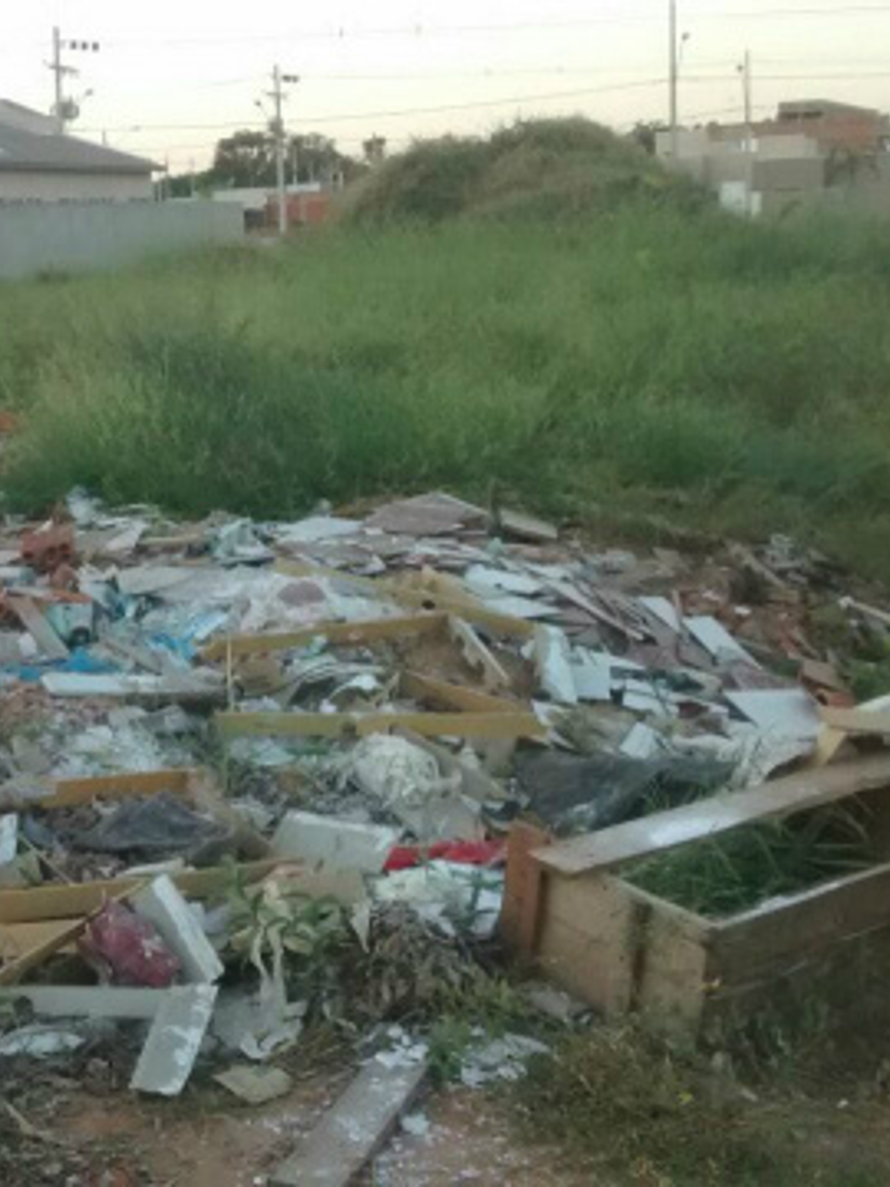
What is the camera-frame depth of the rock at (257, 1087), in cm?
353.7
